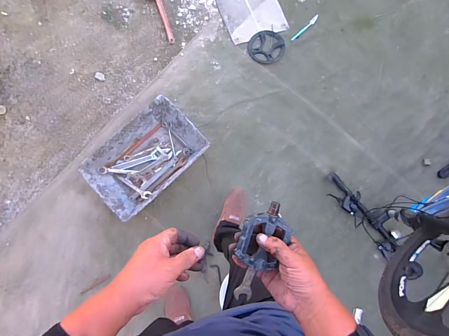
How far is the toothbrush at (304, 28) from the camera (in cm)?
141.0
